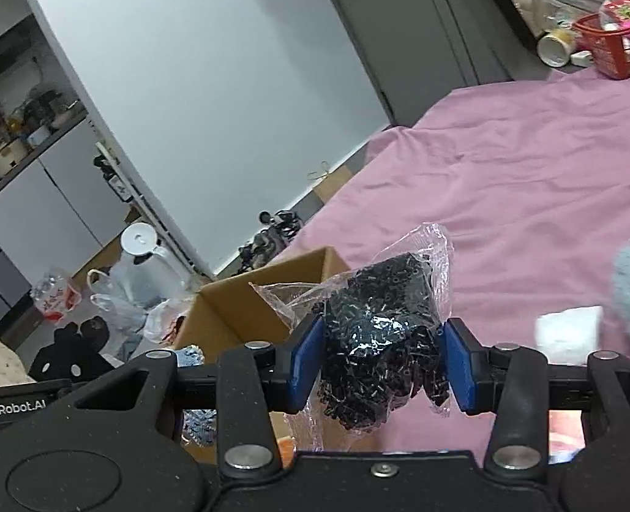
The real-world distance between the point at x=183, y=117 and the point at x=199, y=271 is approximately 0.54 meters.
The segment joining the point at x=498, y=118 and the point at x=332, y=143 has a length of 1.17 meters.
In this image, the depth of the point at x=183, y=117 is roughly 1.37 meters.
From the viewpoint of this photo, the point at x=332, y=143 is 1.68 meters away.
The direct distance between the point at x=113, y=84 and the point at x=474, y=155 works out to 1.15 meters.
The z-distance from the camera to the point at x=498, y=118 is 0.54 meters.
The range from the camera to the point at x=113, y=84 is 1.23 meters.
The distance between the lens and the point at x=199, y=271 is 1.60 meters.
